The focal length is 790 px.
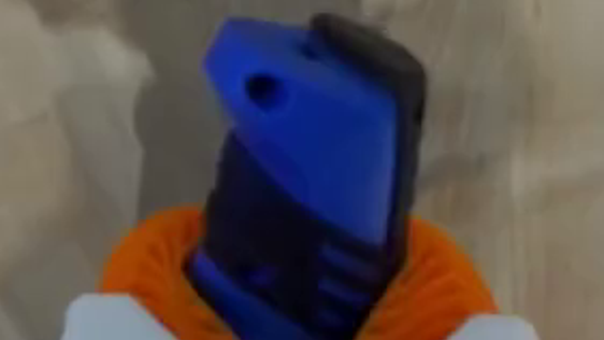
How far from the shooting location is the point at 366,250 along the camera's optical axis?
16.4 centimetres

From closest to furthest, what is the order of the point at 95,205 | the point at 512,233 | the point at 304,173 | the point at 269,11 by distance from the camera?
the point at 304,173 → the point at 269,11 → the point at 95,205 → the point at 512,233

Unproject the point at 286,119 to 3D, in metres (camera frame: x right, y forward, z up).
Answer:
(-0.003, 0.155, 0.010)

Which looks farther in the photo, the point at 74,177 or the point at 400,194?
the point at 74,177

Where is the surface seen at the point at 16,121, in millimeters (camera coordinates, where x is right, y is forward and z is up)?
(-84, 231, 14)

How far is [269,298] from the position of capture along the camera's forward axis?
16.8 centimetres

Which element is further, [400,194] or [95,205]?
[95,205]

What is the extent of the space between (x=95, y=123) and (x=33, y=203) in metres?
0.035

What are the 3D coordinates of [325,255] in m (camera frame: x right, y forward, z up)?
(0.005, 0.164, -0.018)

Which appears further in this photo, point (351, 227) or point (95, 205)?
point (95, 205)

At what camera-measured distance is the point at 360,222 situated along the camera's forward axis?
0.162 m

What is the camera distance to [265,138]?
15.8cm

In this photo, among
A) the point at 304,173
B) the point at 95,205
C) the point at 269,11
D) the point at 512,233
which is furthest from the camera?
the point at 512,233

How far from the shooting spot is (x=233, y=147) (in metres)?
0.164

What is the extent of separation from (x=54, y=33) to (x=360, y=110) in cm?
10.8

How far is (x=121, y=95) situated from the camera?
0.768 ft

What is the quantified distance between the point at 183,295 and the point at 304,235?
0.095ft

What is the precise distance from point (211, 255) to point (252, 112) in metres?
0.034

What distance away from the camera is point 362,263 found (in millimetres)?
164

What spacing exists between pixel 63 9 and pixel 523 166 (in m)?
0.167

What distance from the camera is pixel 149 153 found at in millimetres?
247

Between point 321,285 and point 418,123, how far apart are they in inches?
1.54

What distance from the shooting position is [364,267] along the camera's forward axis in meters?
0.165
